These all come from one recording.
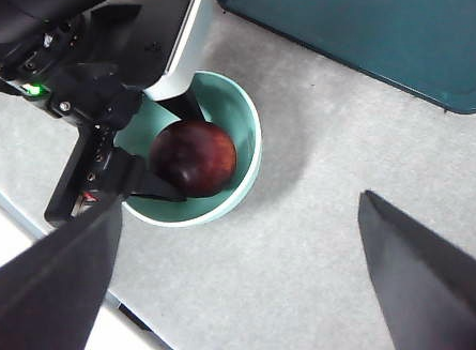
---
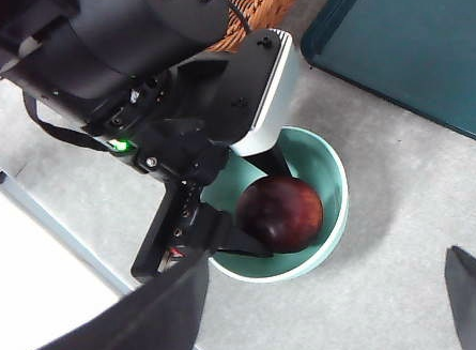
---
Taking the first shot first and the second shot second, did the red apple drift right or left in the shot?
Right
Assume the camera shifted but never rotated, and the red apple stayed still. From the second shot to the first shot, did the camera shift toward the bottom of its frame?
Yes
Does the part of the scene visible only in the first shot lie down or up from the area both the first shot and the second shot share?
Down
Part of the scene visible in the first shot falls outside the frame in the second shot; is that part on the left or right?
Right
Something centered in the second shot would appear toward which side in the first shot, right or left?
Left
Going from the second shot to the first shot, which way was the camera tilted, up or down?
Down
